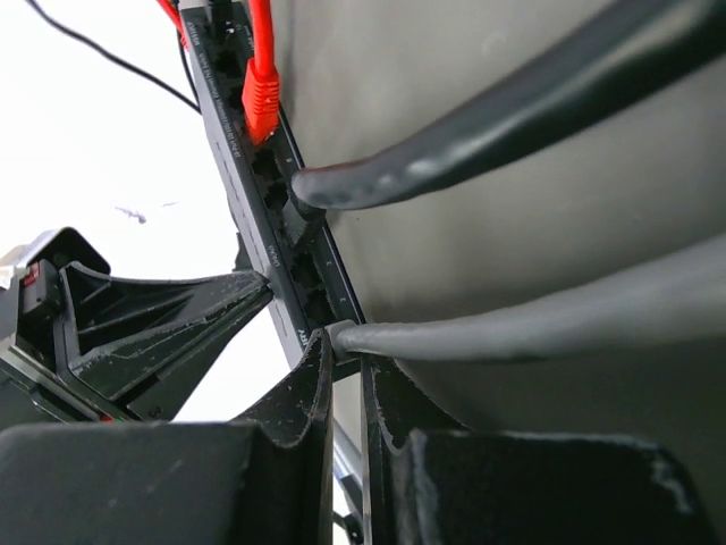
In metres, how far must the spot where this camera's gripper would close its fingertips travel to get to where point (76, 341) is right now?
0.119

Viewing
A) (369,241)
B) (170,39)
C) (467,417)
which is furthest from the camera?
(170,39)

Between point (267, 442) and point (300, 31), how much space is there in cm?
13.0

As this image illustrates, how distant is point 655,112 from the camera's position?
0.045m

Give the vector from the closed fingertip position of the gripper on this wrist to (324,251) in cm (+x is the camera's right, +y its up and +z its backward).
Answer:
(-1.1, 3.0, -2.3)

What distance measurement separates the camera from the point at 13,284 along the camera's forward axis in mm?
213

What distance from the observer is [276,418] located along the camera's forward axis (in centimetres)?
7.6

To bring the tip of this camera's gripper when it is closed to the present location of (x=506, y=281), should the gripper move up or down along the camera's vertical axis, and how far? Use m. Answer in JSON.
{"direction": "up", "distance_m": 0.019}

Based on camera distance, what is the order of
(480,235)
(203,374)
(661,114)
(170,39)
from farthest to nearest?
(170,39) > (203,374) > (480,235) > (661,114)

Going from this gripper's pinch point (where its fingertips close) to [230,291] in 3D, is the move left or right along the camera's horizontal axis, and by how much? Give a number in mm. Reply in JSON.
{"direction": "left", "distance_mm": 57}

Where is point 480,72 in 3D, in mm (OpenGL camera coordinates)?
(18, 31, -66)

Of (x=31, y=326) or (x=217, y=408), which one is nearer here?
(x=31, y=326)

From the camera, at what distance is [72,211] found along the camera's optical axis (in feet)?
1.562

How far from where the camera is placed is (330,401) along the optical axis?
0.085 metres

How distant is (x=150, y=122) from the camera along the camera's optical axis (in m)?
0.490

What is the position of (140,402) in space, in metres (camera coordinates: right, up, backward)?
(-0.095, -0.054, -0.188)

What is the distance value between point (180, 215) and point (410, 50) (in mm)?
478

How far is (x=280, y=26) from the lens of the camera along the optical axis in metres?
0.146

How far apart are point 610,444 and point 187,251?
1.730ft

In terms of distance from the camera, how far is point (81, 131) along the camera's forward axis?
0.473m

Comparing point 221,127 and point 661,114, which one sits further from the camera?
point 221,127

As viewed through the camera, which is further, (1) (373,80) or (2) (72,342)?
(2) (72,342)

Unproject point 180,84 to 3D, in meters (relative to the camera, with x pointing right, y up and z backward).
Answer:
(-0.204, 0.214, -0.493)

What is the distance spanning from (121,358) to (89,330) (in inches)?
0.91

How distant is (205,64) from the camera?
0.187 metres

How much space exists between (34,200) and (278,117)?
430mm
